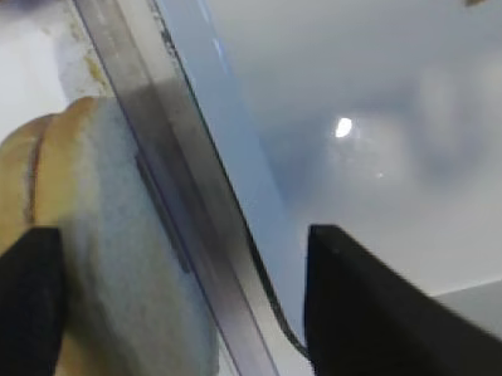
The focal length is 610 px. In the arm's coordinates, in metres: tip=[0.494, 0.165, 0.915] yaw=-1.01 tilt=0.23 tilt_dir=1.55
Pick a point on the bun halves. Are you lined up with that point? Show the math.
Bun halves: at (110, 298)
Where the gripper would land: (229, 154)
Offset right in the picture ≈ -0.017 m
Offset up in the picture ≈ -0.010 m
Picture right, in the arm's axes = (cos(yaw), sin(yaw)) = (cos(-1.01), sin(-1.01)) = (0.532, -0.847)
Picture up, in the arm's axes = (-sin(yaw), cos(yaw)) = (0.847, 0.532)
Move = offset right * picture right + offset up * picture up = -0.017 * (0.532, -0.847) + (-0.010) * (0.847, 0.532) = (-0.018, 0.009) m
Goal = tip + move = (0.494, 0.165) + (-0.018, 0.009) = (0.476, 0.174) m
Distance to move = sqrt((-0.018)^2 + 0.009^2) = 0.02012 m
Lined up (within 0.02 m)? 0.02012 >= 0.02, so no
